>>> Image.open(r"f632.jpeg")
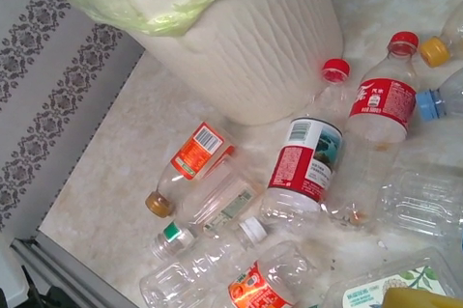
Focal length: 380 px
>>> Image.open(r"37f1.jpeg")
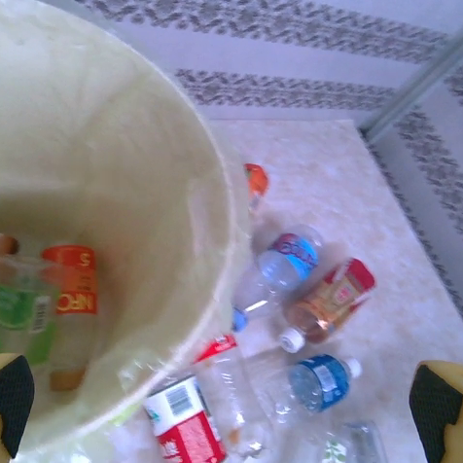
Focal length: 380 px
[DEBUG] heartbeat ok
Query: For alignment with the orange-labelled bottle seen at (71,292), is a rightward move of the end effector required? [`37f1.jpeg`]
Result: no
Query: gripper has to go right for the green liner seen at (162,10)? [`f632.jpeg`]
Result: no
